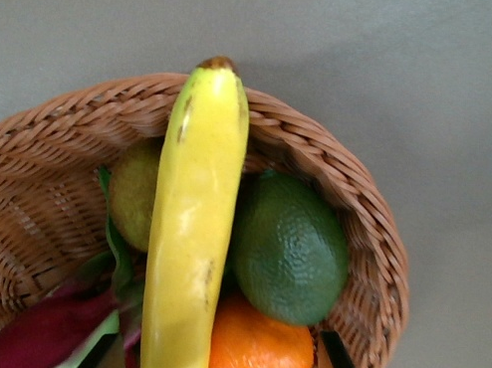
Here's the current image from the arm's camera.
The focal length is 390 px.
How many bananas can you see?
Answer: Just one.
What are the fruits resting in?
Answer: A brown wicker basket.
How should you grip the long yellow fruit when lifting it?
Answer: Grip it gently around the middle so you don't bruise it.
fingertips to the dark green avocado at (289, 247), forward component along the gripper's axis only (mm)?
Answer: ~32 millimeters
